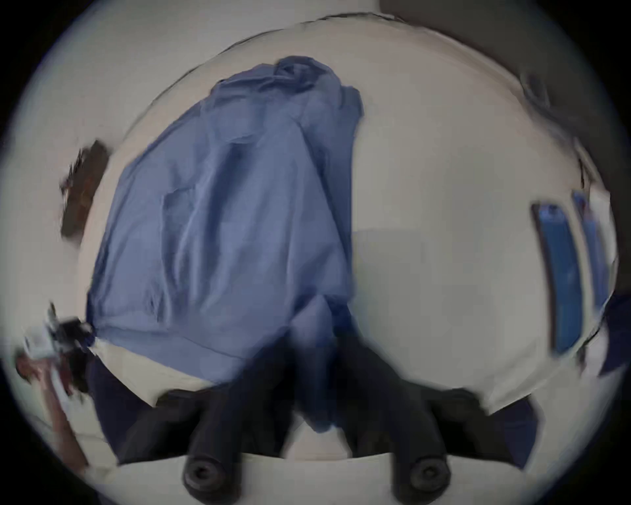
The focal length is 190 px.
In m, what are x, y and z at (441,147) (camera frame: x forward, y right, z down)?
(0.129, 0.116, -0.098)

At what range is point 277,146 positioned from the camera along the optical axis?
163mm

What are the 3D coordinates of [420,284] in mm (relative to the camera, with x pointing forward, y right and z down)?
(113, 71, 21)

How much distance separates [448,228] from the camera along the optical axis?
11.4 centimetres

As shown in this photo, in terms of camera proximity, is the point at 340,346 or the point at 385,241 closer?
the point at 340,346

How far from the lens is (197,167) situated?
18.1cm

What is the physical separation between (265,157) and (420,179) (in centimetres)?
14.4

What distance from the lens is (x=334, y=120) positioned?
0.159 meters

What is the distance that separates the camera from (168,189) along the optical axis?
182 millimetres

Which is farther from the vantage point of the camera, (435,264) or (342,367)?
(435,264)

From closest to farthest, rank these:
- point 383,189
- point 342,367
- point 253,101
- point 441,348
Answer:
point 342,367 < point 441,348 < point 383,189 < point 253,101

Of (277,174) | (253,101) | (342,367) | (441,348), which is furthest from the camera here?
(253,101)

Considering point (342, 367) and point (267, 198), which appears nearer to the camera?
point (342, 367)

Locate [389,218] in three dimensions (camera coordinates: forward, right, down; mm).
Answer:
(129, 55, -25)

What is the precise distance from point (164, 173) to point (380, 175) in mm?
273

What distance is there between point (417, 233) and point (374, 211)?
3.6cm

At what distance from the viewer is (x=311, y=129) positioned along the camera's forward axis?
15.8 cm

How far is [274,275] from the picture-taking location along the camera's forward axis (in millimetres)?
139

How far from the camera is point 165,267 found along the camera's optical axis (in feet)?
0.527

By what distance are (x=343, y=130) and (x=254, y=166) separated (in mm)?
95

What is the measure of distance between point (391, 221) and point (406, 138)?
0.291ft

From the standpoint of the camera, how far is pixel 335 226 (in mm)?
135
